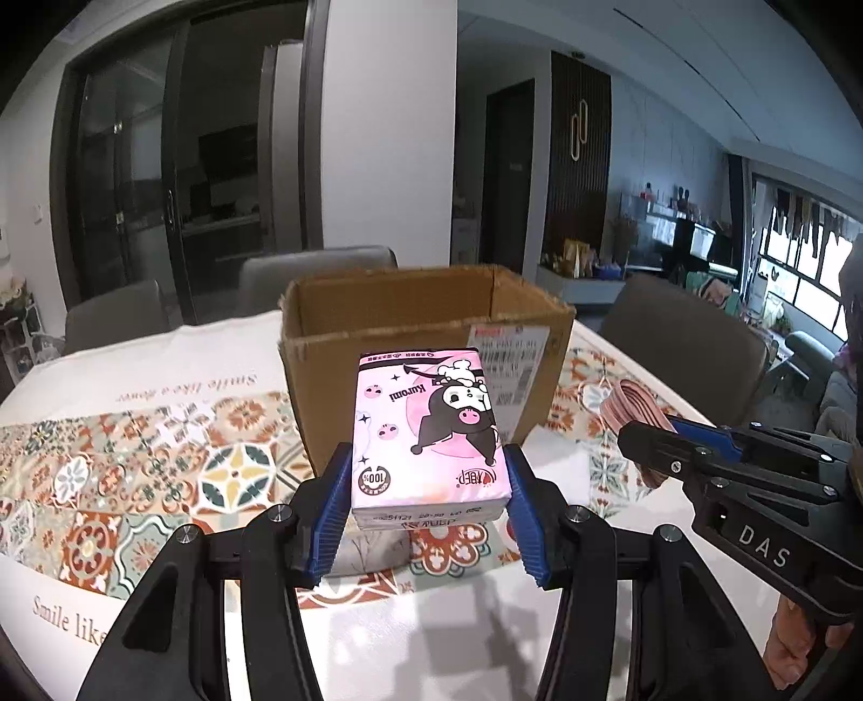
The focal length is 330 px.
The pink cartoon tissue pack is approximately 5.0 cm in width.
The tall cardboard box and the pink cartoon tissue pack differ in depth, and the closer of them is the pink cartoon tissue pack.
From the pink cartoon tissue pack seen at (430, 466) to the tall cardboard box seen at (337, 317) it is 27.2 cm.
